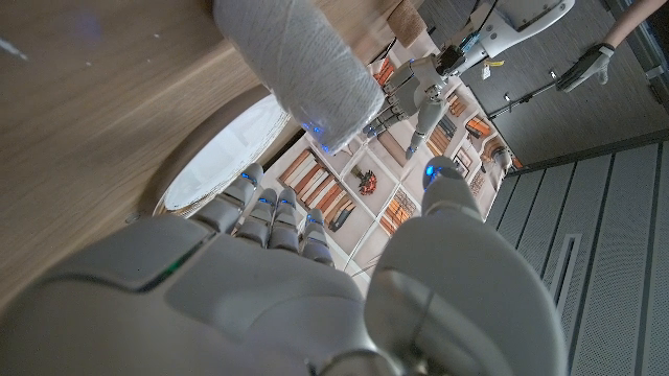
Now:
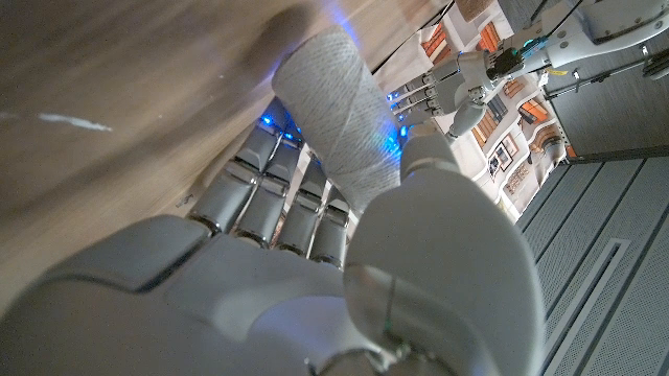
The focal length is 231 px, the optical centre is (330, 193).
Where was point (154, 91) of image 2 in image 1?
[75, 22]
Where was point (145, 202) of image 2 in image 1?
[82, 199]
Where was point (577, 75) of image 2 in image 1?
[508, 98]
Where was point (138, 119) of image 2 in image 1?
[59, 57]
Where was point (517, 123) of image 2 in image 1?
[467, 138]
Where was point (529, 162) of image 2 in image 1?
[483, 171]
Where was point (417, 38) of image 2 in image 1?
[368, 70]
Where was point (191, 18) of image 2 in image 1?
out of view
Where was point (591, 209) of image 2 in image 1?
[544, 210]
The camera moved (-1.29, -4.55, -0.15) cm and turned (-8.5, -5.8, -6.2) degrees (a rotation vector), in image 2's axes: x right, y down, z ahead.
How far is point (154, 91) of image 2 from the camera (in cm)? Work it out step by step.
Same point in image 1: (75, 22)
Lens distortion: small, but non-square pixels can throw off triangulation
Depth ≈ 8.6 cm
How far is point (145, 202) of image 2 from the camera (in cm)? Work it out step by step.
Same point in image 1: (82, 199)
Lens distortion: small
With the camera's turn undone = (82, 199) rotated by (8.5, 5.8, 6.2) degrees = (127, 142)
Disparity in y = 142 - 202 = -60 px
Pixels from centre = 142 - 193 = -51 px
Depth = (focal length · move down - pixels from centre · move ahead) / disparity = (231 · (-4.55) - (-51) · (-0.15)) / (-60) = (-1051.05 - 7.65) / (-60) = -1058.7 / (-60) = 17.6 cm
